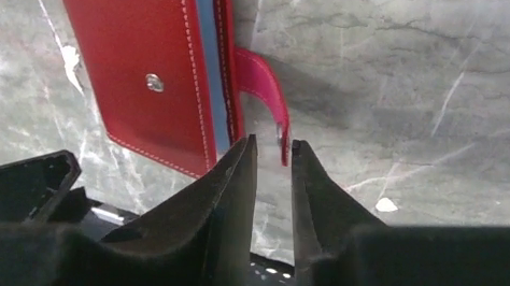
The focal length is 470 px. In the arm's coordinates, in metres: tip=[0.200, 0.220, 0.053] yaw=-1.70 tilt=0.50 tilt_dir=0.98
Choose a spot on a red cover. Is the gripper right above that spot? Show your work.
Red cover: at (131, 3)
Spot straight below the gripper: (325, 73)
Offset right in the picture ≈ -0.065 m
Offset up in the picture ≈ 0.028 m
Picture right, in the arm's axes = (cos(yaw), sin(yaw)) = (cos(-1.70), sin(-1.70)) = (-0.129, -0.992)
Picture up, in the arm's axes = (-sin(yaw), cos(yaw)) = (0.992, -0.129)
Move = offset right × picture right + offset up × picture up = -0.065 × (-0.129, -0.992) + 0.028 × (0.992, -0.129) = (0.036, 0.061) m
Goal = tip + move = (0.200, 0.220) + (0.036, 0.061) = (0.236, 0.281) m
Length of the move = √(0.036² + 0.061²) = 0.071 m
Lined up (within 0.02 m)? 0.071 ≥ 0.02, so no
